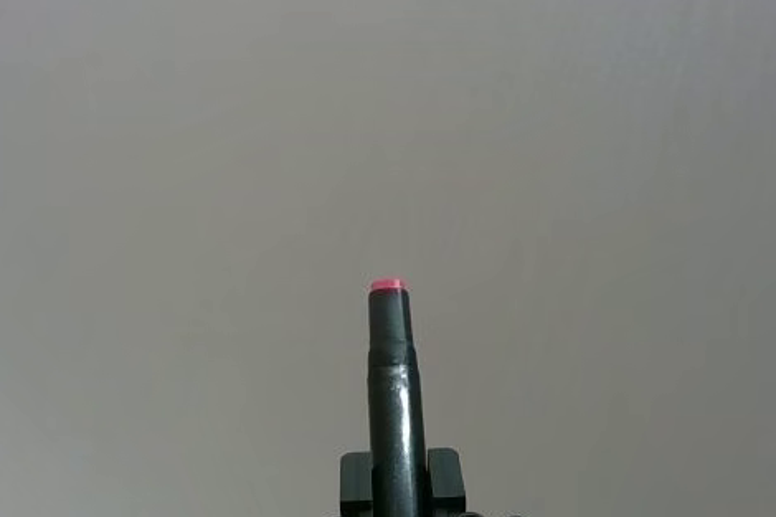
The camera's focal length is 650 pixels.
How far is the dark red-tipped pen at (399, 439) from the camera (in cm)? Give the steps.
Actual size ≈ 1.3 cm
Edge pixels: (372, 442), (423, 438)
Size in the image = √((423 − 372)² + (442 − 438)²) = 51 px
Distance = focal length × actual size / size in the image = 650 × 1.3 / 51 = 16.6 cm
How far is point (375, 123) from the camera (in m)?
0.302
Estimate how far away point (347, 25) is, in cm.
30.8
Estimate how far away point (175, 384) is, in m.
0.338
